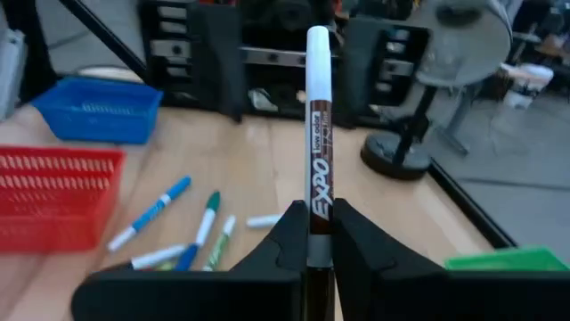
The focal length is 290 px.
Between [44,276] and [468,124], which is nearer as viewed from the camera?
[44,276]

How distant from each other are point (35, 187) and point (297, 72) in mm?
341

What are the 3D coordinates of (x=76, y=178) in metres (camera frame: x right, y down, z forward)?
(-0.250, 0.021, 0.338)

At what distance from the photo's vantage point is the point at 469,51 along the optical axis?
0.381 metres

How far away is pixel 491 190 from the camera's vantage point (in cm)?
218.1

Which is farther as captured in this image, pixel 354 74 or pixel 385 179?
pixel 385 179

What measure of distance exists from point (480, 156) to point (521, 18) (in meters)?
3.203

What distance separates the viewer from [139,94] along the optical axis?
0.501m

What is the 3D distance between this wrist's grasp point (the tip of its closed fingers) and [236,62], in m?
0.083

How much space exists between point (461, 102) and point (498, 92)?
183.7cm

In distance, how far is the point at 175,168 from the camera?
0.420 m

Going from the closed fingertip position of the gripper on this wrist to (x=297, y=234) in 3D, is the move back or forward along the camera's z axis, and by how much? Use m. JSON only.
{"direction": "back", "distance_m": 0.033}

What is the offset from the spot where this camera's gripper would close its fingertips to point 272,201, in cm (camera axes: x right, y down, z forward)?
(-2.9, 3.7, 28.8)

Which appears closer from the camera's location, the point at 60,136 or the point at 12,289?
the point at 12,289

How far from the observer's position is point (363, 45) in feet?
0.540

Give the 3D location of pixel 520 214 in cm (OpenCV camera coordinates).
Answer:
(162.6, 36.8, 197.5)

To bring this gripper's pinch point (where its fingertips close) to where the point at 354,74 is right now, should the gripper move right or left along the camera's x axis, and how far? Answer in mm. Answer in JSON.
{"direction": "right", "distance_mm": 25}

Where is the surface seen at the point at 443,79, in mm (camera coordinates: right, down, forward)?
(220, -115, 401)

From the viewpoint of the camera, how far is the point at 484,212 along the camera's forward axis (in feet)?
1.411

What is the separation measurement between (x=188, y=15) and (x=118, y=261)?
0.801ft

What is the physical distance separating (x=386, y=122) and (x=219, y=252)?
0.497 metres

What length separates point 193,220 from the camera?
0.345 m

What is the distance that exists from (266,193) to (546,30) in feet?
19.578

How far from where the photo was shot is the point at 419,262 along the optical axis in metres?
0.060

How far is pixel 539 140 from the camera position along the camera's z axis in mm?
3273

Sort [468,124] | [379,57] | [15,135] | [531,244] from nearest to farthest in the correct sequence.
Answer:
[379,57] < [15,135] < [531,244] < [468,124]

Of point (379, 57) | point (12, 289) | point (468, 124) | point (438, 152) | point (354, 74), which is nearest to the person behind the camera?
point (354, 74)
